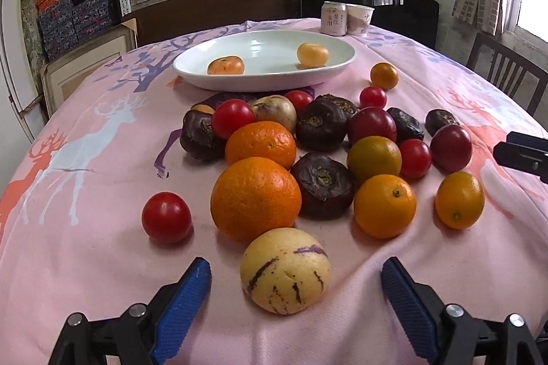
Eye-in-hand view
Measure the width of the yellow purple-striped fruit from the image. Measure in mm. 39
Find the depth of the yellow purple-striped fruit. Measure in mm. 93
